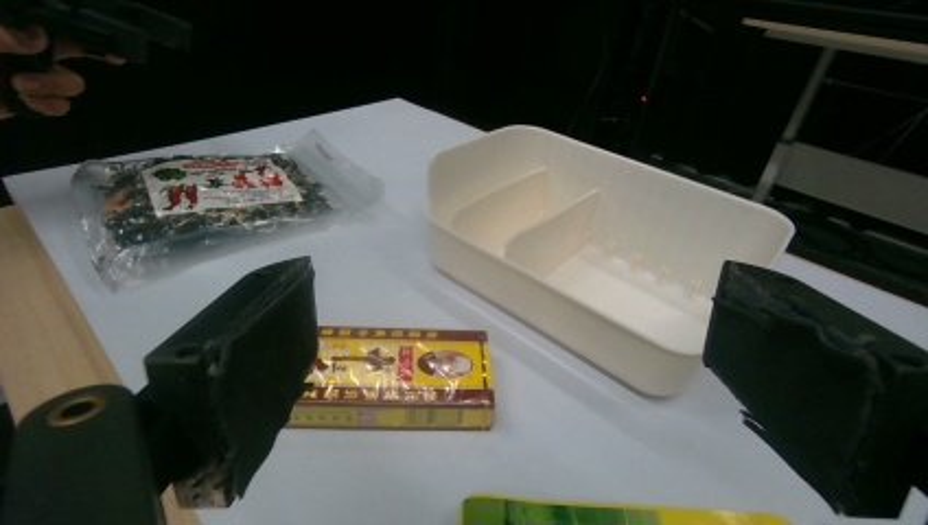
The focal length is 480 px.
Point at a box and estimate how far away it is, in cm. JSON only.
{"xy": [397, 377], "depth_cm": 27.0}
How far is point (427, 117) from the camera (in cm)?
69.9
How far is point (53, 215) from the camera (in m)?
0.416
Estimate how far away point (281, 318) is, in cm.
7.7
